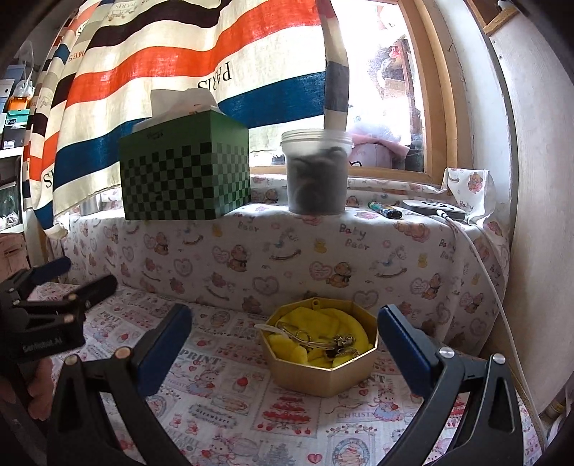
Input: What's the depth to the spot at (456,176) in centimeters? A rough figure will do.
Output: 27 cm
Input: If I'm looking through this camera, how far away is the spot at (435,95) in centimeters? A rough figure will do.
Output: 29 cm
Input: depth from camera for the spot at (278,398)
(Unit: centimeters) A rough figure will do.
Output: 17 cm
